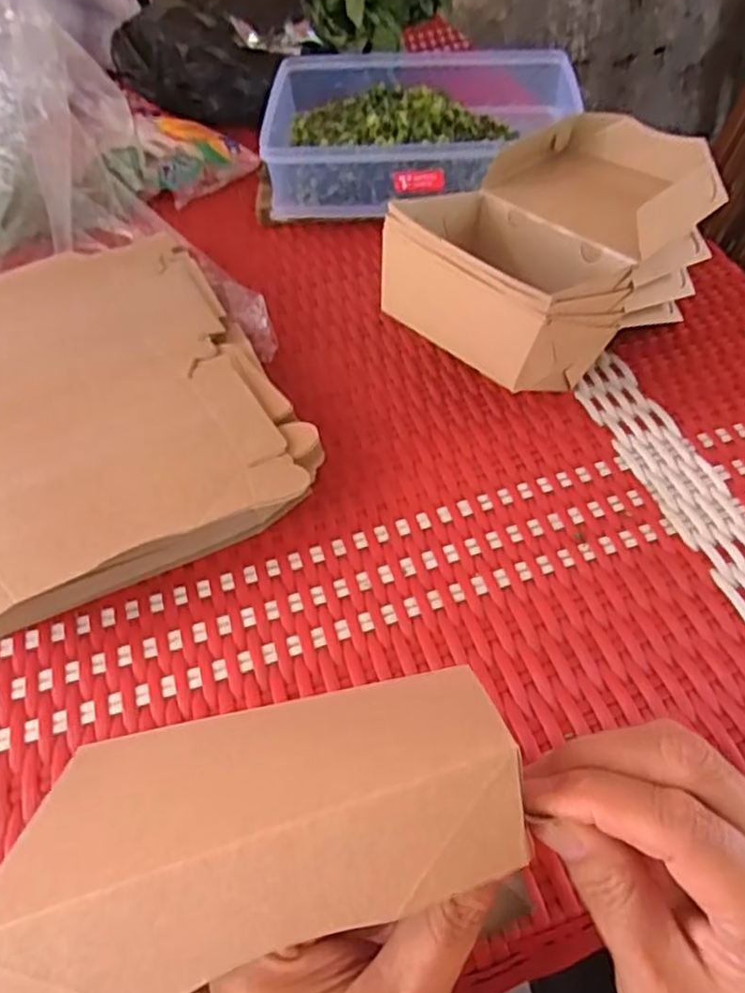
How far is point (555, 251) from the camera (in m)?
0.435
